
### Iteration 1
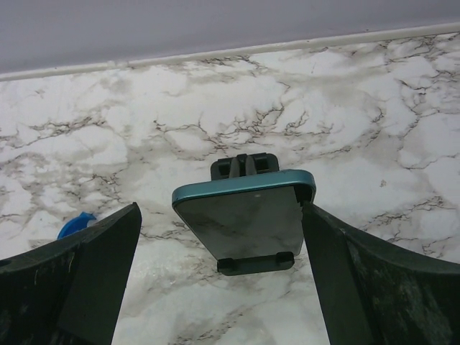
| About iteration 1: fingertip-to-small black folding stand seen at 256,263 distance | 12 centimetres. |

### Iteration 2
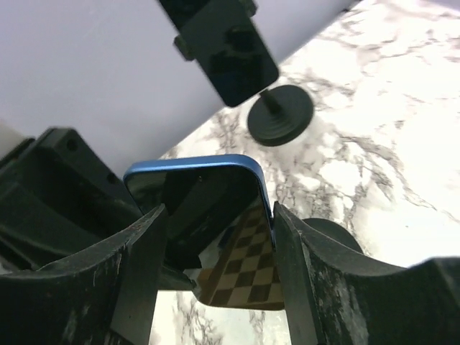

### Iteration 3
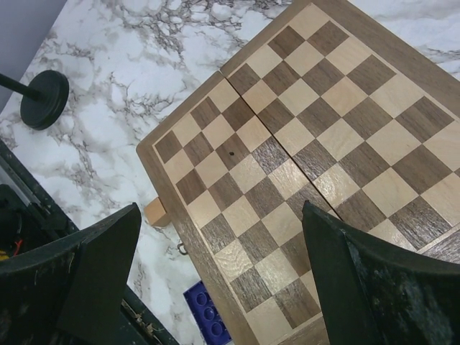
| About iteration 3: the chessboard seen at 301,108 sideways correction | 8 centimetres to the right. |
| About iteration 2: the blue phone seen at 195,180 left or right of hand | Left. |
